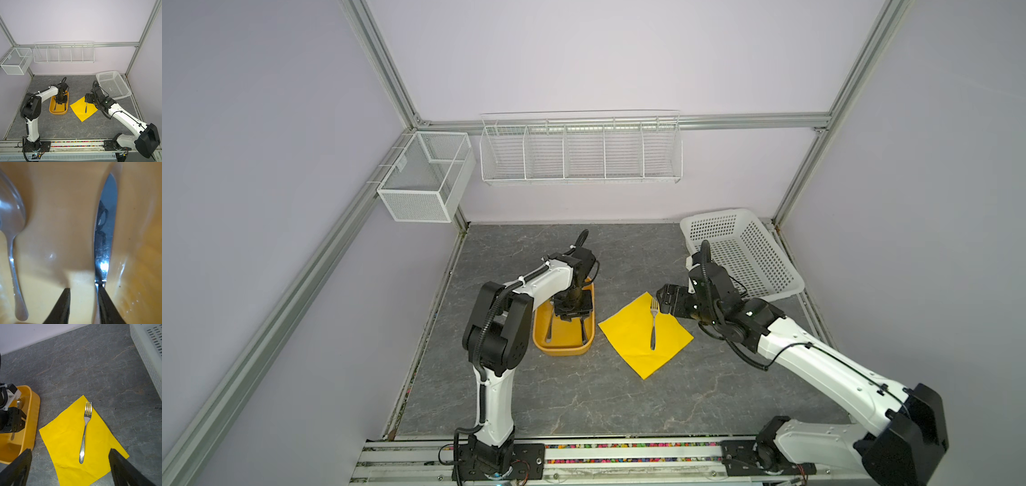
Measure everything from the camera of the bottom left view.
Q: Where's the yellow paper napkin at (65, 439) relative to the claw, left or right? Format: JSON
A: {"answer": "left"}
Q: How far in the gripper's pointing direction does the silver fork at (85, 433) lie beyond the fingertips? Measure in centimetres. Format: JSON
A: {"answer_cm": 13.9}
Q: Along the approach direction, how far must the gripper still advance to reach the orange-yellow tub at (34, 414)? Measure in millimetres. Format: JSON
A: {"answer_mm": 215}
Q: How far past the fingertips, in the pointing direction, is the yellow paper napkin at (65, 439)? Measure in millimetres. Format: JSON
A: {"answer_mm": 148}
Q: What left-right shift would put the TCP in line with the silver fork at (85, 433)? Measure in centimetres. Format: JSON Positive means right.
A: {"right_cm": 4.7}
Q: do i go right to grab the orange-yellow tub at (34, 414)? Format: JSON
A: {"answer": false}
